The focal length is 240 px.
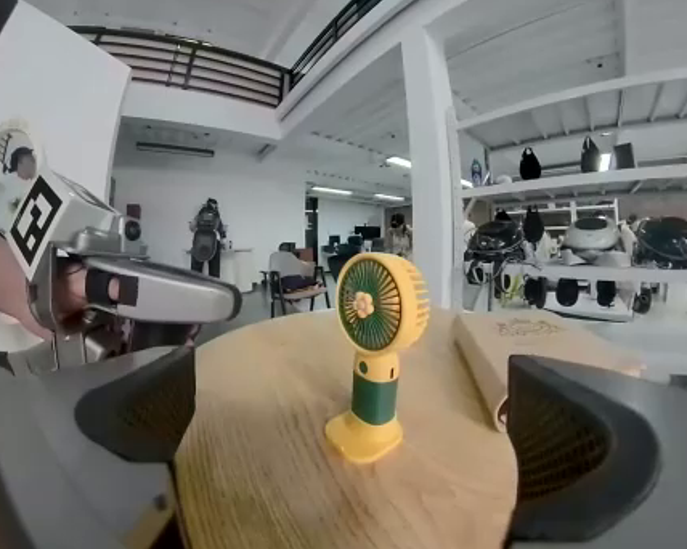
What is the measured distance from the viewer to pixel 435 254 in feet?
4.406

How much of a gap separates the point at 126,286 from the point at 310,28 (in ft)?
17.698

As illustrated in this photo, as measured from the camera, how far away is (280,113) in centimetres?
283.4

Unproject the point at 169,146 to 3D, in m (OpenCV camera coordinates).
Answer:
(-2.560, -1.795, 2.775)

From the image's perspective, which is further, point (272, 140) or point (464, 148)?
point (464, 148)

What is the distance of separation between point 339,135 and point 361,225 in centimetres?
265.0

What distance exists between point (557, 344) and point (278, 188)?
4765mm

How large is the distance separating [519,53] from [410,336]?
2788 millimetres

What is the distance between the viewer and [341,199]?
5.571 meters

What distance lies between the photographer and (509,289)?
1.110 metres

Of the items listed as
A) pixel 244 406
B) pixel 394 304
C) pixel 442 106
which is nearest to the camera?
pixel 394 304

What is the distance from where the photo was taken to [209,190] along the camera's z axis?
3662mm

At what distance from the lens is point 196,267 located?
337.0 cm

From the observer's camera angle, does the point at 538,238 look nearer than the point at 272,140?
Yes

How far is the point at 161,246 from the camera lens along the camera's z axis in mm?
3304

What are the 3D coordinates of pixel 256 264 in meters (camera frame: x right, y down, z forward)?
(-1.592, -0.170, 4.276)

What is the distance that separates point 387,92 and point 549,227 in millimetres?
4677

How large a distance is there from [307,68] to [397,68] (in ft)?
6.256

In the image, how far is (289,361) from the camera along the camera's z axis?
320mm

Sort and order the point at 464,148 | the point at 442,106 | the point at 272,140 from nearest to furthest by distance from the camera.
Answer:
the point at 442,106, the point at 272,140, the point at 464,148

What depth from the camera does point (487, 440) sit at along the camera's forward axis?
166 millimetres

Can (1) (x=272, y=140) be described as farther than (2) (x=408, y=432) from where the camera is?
Yes

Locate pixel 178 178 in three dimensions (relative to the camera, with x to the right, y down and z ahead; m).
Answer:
(-2.723, -1.509, 3.334)
